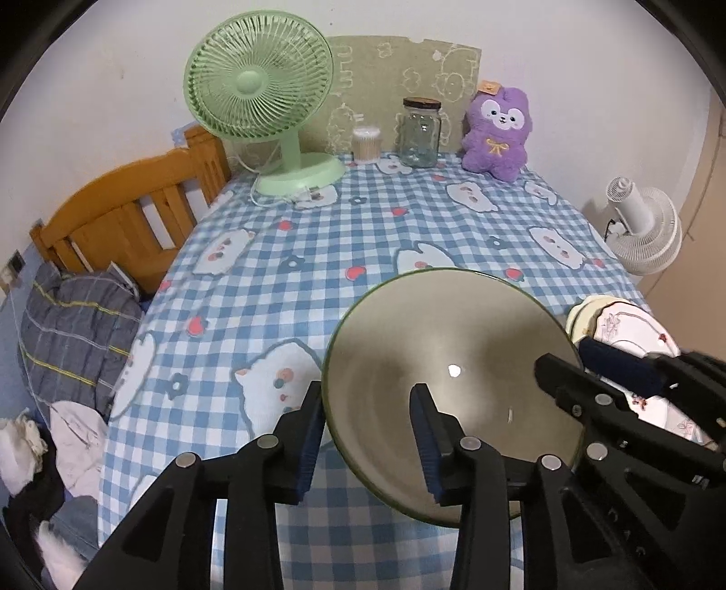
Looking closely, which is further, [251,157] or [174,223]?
[174,223]

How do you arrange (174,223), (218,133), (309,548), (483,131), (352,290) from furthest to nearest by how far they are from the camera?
(174,223), (483,131), (218,133), (352,290), (309,548)

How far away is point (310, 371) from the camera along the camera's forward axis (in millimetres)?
228

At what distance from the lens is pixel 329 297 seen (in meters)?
0.278

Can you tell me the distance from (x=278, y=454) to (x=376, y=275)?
0.792ft

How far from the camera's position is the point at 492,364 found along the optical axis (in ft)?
0.493

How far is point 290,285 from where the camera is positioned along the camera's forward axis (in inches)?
11.43

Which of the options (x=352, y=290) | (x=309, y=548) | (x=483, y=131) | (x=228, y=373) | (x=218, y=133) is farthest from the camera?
(x=483, y=131)

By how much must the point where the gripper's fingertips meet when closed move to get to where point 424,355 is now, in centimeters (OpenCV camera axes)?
(3.3, -1.3, 2.4)

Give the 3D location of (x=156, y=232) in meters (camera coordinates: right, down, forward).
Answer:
(-0.604, -0.246, 0.610)

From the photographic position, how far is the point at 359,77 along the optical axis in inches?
15.76

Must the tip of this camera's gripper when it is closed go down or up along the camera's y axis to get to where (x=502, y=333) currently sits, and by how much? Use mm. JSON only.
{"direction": "up", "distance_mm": 25}

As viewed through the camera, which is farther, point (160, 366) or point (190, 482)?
point (160, 366)

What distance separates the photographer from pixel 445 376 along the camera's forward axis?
0.514 ft

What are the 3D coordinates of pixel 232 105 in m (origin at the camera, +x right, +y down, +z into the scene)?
(-0.180, -0.284, 0.261)

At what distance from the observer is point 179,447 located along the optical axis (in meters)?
0.180

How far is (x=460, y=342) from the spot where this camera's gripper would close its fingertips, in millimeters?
64

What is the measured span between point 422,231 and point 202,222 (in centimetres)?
35.6

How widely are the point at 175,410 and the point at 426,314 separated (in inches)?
9.00

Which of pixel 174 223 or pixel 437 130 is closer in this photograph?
pixel 437 130

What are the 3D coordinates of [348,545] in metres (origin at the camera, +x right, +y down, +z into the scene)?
(-0.012, 0.154, 0.142)

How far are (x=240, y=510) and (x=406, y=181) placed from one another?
1.622 ft

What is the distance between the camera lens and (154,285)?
732 millimetres

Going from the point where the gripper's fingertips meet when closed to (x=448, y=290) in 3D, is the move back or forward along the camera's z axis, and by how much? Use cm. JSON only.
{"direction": "forward", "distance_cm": 2.0}

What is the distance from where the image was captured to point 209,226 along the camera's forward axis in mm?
378

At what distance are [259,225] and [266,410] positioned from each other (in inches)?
10.80

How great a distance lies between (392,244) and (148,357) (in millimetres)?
312
